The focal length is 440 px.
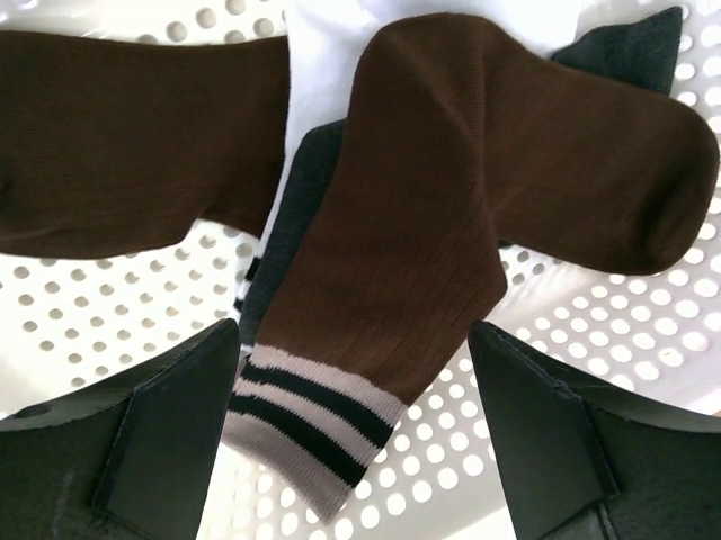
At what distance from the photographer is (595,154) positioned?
0.183m

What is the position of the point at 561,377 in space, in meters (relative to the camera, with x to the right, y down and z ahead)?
(0.042, 0.022, 0.093)

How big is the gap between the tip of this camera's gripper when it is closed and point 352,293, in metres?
0.025

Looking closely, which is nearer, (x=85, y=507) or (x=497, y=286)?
(x=85, y=507)

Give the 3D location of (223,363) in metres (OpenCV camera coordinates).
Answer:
(-0.041, 0.026, 0.128)

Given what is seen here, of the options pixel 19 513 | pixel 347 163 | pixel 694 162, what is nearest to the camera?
pixel 19 513

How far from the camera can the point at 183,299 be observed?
19.2 centimetres

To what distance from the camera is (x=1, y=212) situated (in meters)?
0.159

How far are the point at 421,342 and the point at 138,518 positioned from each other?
0.393ft

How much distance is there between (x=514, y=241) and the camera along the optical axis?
0.668ft

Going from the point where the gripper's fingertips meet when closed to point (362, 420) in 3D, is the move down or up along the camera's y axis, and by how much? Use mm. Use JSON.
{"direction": "down", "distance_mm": 44}

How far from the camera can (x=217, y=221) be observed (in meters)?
0.179

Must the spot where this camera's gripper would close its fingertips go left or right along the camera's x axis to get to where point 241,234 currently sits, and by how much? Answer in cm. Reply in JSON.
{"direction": "left", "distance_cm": 5.0}

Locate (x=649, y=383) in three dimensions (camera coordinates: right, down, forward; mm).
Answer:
(116, 44, 176)

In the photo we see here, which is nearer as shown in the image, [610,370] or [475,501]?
[475,501]

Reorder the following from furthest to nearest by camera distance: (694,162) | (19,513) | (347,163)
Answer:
(694,162) → (347,163) → (19,513)

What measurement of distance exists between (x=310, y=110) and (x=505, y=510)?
164 mm

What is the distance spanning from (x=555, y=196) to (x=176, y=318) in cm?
17.6

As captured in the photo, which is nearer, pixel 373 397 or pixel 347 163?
pixel 347 163

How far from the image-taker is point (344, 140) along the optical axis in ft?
0.503

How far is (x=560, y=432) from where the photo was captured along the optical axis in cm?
8.3

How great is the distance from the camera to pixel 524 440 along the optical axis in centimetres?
10.1

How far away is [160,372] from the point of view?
0.308 ft

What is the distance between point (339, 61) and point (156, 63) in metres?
0.066

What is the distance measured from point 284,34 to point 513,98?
0.088 metres

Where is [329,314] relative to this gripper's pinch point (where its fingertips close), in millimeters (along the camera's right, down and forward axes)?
(-11, -3, 24)

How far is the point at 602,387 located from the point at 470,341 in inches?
2.53
